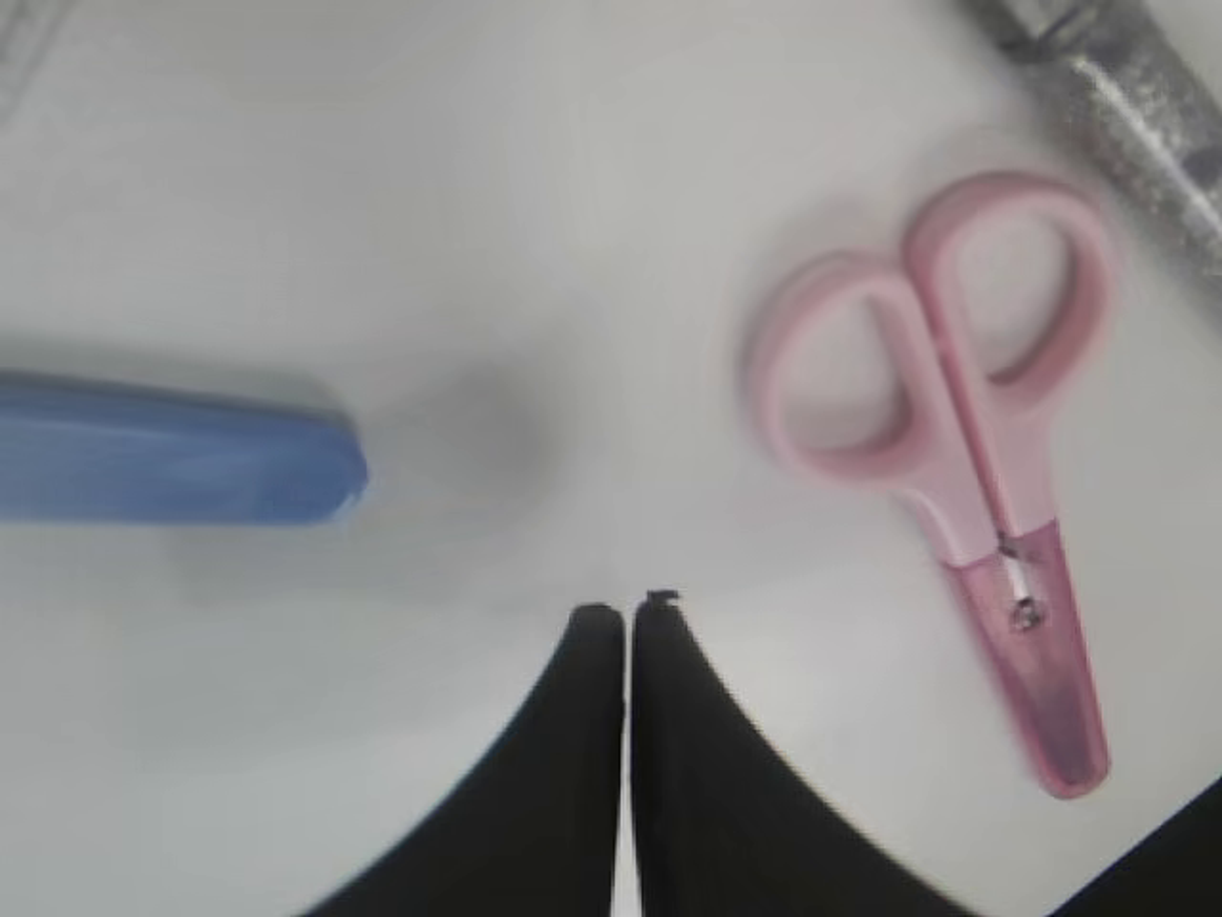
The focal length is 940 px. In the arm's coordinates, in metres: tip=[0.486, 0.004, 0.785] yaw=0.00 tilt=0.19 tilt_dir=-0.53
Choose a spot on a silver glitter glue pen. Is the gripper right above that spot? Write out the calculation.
Silver glitter glue pen: at (1096, 62)
Where the gripper would land: (601, 571)
Offset right in the image ≈ 0.057 m
Offset up in the image ≈ 0.071 m
Image right, in the arm's axes = (cos(yaw), sin(yaw)) = (cos(0.00), sin(0.00)) = (1.000, 0.000)
Image up, in the arm's axes = (-sin(yaw), cos(yaw)) = (0.000, 1.000)
Move = offset right × image right + offset up × image up = 0.057 × (1.000, 0.000) + 0.071 × (0.000, 1.000) = (0.057, 0.071) m
Goal = tip + move = (0.486, 0.004) + (0.057, 0.071) = (0.543, 0.075) m
Distance to move = √(0.057² + 0.071²) = 0.091 m
Lined up (within 0.02 m)? 0.091 ≥ 0.02, so no
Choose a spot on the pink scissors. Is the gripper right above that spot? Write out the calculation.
Pink scissors: at (965, 459)
Where the gripper would land: (601, 571)
Offset right in the image ≈ 0.054 m
Offset up in the image ≈ 0.015 m
Image right, in the arm's axes = (cos(yaw), sin(yaw)) = (cos(0.00), sin(0.00)) = (1.000, 0.000)
Image up, in the arm's axes = (-sin(yaw), cos(yaw)) = (0.000, 1.000)
Move = offset right × image right + offset up × image up = 0.054 × (1.000, 0.000) + 0.015 × (0.000, 1.000) = (0.054, 0.015) m
Goal = tip + move = (0.486, 0.004) + (0.054, 0.015) = (0.540, 0.019) m
Distance to move = √(0.054² + 0.015²) = 0.056 m
Lined up (within 0.02 m)? 0.056 ≥ 0.02, so no
